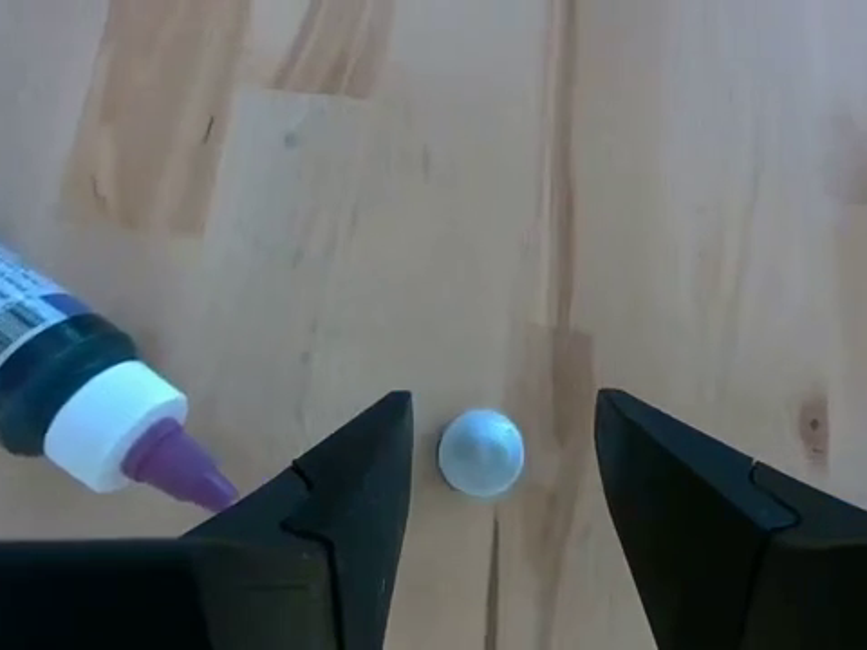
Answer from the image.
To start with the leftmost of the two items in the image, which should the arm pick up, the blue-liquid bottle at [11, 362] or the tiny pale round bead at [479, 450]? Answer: the blue-liquid bottle
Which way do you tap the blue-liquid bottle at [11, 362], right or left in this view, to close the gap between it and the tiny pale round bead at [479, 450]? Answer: right
